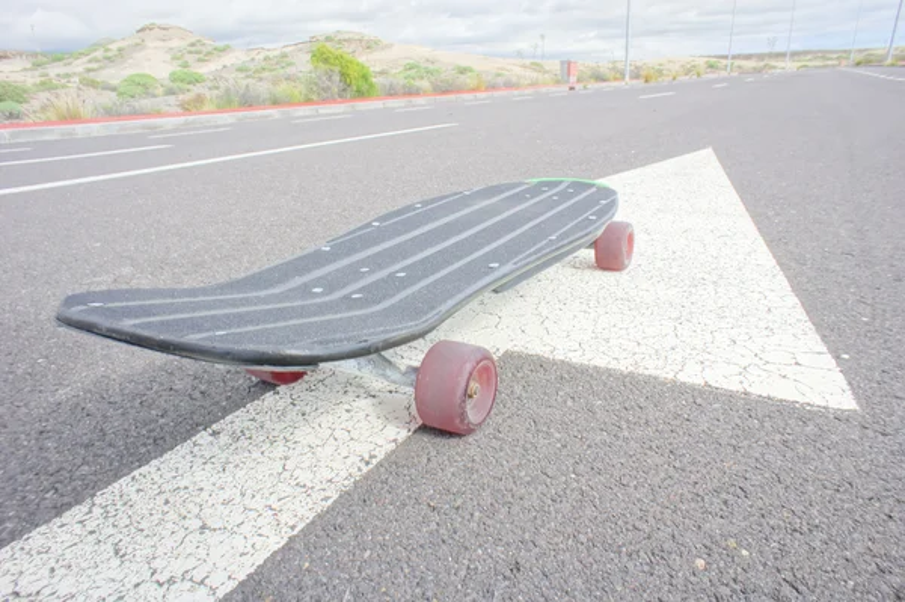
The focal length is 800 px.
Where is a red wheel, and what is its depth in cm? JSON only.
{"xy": [456, 387], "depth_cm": 60.2}
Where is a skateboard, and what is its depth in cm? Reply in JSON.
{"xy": [377, 293], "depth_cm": 67.1}
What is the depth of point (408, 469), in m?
0.599
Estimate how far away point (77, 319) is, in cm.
55.5
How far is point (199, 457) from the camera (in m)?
0.615
